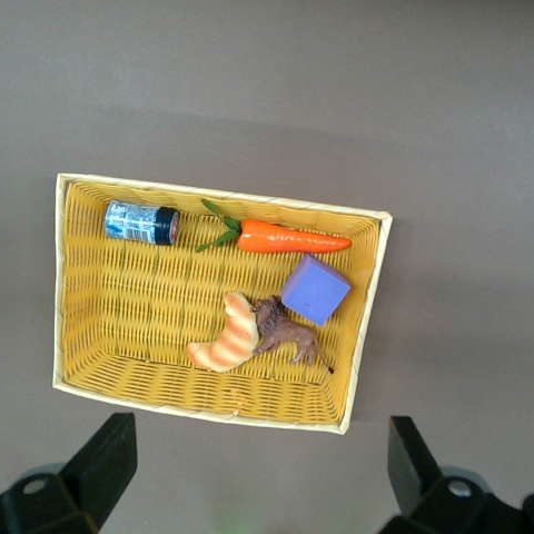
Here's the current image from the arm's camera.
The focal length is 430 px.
Check whether the end effector's approach axis comes within 4 cm of the brown animal toy at (x=276, y=328).
a. No
b. Yes
a

Do the fingers need to come up or go down in the wrist cam's view to aim at the toy carrot?
a. up
b. down
a

The gripper tips — how far from the purple block?
a. 62.9 cm
b. 37.0 cm
b

Tell me the gap between the fingertips and the croissant.
a. 42.2 cm
b. 23.2 cm
a

Is the toy carrot left or right of the robot hand?
a. left
b. right
a

distance from camera to the brown animal toy at (x=276, y=328)?
a. 57.1 cm
b. 99.3 cm
a

